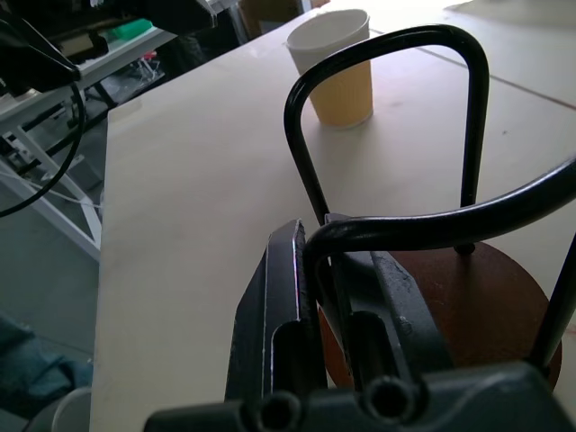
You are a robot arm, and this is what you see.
Which lies at the greater depth: pixel <526, 353> or pixel <341, 98>?
Answer:
That's pixel <341, 98>.
If you measured straight from pixel <119, 224> to pixel <75, 44> with a ruler, what would you get?
Answer:
About 18.2 cm, straight-line.
For this image, is the camera closer to pixel <513, 125> or not, when compared with pixel <119, 224>? (Y/N)
Answer:
Y
Now find how far pixel <341, 98> is from pixel <406, 80>.
Answer:
Estimated: 9.4 cm.
Say whether pixel <75, 44> is located less than 15 cm from the camera that shot this. (Y/N)
Answer:
N
How far does the camera sit from pixel <348, 62>?
Answer:
The camera is 10.3 cm from pixel <348, 62>.
How far does pixel <406, 80> lie from the point of view of this shot?
Answer:
The camera is 36.5 cm from pixel <406, 80>.
In three-dimensional space, how far apart are pixel <526, 353> and pixel <348, 62>?
Answer:
I'd say 11.1 cm.
